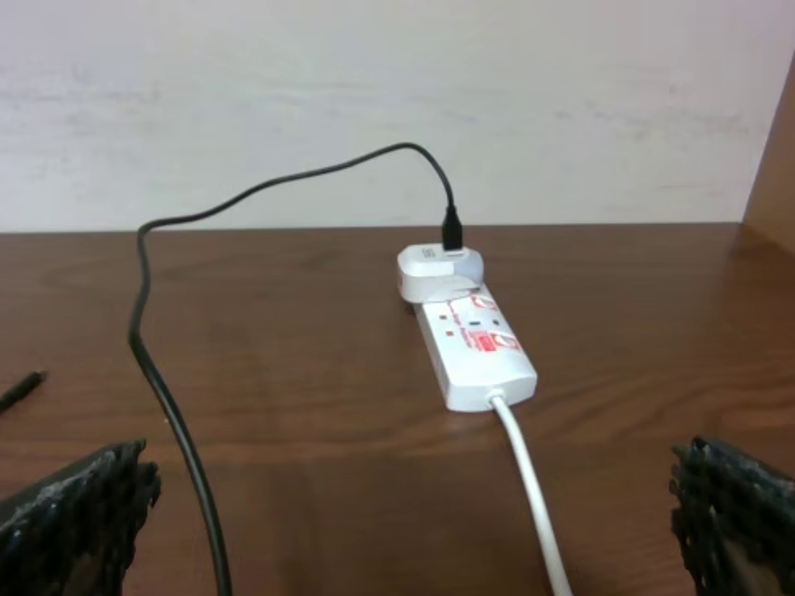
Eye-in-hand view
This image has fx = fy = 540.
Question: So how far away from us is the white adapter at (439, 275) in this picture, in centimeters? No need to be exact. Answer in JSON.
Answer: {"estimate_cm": 41}

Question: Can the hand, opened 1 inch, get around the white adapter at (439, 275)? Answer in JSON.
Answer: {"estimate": false}

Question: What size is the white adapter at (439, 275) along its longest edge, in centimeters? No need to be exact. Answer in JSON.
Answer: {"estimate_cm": 7}

